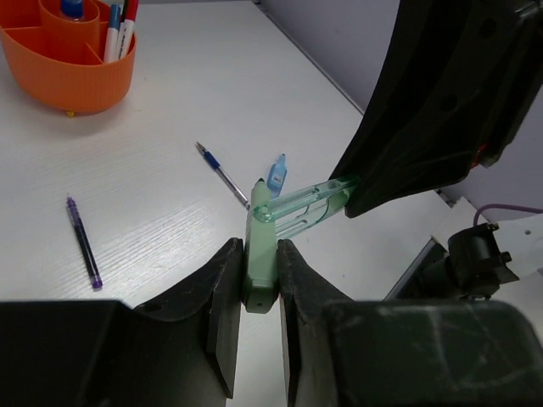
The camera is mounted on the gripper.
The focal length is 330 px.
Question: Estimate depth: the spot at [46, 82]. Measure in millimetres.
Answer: 388 mm

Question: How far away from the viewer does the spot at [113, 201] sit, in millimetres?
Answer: 405 mm

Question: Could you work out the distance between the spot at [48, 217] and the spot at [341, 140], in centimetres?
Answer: 51.2 cm

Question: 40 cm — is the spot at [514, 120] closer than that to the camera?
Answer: yep

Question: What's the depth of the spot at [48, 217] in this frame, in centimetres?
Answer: 36.4 cm

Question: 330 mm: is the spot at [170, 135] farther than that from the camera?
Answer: yep

